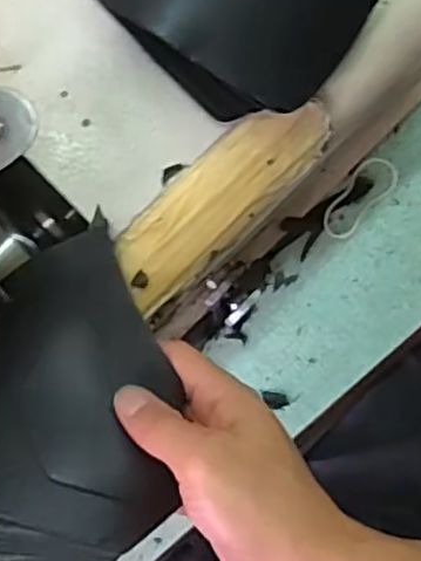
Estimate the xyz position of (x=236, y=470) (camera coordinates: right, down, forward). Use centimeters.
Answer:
(1.1, 7.6, 27.6)

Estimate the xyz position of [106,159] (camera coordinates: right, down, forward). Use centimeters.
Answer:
(-5.1, -6.0, 34.4)

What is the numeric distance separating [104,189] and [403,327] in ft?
0.811

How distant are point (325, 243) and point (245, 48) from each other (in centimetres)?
19.5

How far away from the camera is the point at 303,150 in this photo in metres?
0.349

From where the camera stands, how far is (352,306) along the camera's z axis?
0.482 meters

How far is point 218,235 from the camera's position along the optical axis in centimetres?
35.5

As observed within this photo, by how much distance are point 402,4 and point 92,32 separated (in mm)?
154

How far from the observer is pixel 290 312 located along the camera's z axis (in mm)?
486

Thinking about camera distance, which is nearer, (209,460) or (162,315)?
(209,460)

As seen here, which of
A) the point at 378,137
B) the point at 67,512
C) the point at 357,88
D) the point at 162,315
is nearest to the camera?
the point at 67,512

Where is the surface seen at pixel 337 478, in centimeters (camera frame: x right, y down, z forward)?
(8.8, 13.6, 46.8)

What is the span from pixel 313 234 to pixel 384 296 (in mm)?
67

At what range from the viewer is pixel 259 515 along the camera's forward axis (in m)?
0.275

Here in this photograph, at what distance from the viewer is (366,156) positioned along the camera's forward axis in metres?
0.474

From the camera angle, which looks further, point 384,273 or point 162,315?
point 384,273

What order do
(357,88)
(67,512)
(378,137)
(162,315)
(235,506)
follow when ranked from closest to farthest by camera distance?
(235,506), (67,512), (357,88), (162,315), (378,137)

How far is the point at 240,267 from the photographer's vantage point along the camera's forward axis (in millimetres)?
441

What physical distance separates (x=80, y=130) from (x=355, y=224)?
0.218m

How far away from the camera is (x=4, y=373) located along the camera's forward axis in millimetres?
340

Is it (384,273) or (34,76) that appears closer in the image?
(34,76)

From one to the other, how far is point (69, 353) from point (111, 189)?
0.276 ft

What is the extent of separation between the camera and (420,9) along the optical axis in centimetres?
33.7
